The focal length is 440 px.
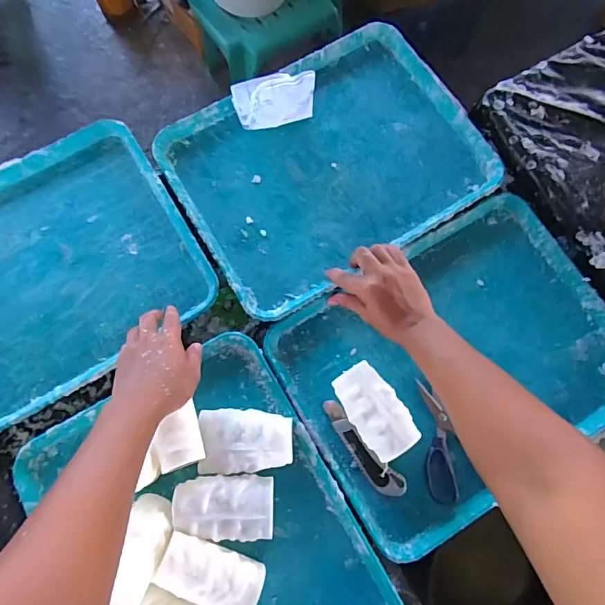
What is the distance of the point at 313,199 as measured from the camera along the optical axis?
0.661 meters

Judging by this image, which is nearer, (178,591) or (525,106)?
(178,591)

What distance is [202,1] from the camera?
1.162m

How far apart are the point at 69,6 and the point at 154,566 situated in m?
1.858

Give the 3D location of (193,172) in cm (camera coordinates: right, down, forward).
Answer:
(-16.6, -19.9, 66.8)

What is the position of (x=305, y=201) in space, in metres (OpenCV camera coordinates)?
(0.005, -0.153, 0.661)

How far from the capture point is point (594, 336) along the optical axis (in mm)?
616

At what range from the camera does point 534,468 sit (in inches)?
13.55

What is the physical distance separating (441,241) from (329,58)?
353 mm

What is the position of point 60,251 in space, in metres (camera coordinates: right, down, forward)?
(-0.346, -0.073, 0.626)

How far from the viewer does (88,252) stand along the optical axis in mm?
631

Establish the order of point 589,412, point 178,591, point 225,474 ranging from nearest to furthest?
point 178,591 < point 225,474 < point 589,412

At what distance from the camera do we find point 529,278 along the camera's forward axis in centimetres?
63.6

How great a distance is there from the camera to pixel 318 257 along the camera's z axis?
64.1 cm

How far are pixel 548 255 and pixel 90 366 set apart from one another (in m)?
0.666

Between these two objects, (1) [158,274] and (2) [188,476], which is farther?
(1) [158,274]

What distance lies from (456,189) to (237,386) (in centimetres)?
43.6

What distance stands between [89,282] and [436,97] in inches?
23.53

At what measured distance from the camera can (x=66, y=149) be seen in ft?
2.183

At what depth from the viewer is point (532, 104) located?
651 mm

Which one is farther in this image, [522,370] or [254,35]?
[254,35]

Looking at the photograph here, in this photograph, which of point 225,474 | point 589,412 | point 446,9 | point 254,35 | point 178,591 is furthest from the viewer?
point 446,9

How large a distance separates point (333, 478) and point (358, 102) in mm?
566
